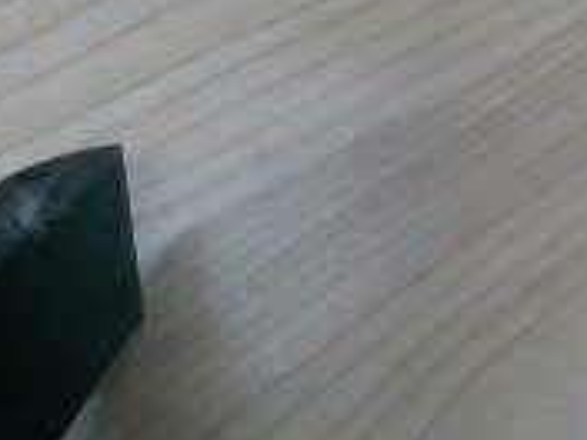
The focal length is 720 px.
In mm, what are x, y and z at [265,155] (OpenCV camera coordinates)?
(-4, -10, 107)

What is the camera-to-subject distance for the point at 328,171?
0.344 feet

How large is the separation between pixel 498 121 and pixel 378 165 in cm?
1.9

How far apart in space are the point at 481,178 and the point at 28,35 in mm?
75

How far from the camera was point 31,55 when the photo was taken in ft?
0.392

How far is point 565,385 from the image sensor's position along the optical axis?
9.0cm

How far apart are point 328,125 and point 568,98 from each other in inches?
1.43

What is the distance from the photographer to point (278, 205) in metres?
0.104

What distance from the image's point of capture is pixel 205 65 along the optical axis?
0.114 metres

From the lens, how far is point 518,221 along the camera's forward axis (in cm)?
9.8

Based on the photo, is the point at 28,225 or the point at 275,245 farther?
the point at 275,245

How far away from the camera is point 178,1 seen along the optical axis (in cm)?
11.9

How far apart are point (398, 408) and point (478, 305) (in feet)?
0.055

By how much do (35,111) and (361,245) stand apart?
54 mm

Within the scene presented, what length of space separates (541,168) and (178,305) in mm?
54

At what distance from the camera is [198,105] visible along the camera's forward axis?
0.367 ft

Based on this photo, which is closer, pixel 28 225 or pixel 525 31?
pixel 28 225

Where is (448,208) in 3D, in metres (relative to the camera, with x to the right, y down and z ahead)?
(0.022, -0.002, 0.100)

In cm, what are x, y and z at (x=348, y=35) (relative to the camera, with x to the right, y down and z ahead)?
(0.9, -2.9, 11.2)

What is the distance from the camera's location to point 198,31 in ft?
0.382
